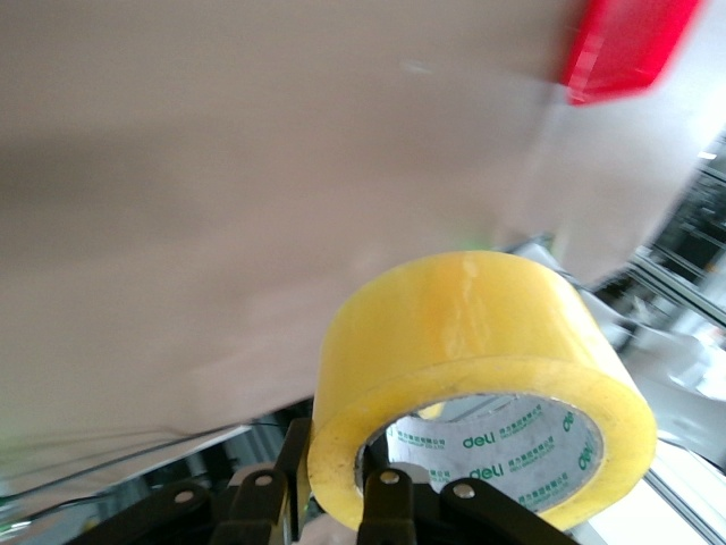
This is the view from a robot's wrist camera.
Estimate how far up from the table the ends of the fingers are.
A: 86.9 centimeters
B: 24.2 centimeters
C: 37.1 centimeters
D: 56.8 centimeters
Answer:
C
